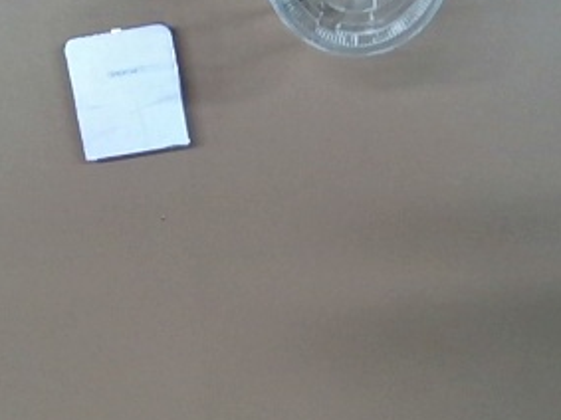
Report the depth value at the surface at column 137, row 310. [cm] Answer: Its depth is about 56.2 centimeters.
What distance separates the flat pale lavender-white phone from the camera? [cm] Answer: Around 52.4 centimeters.
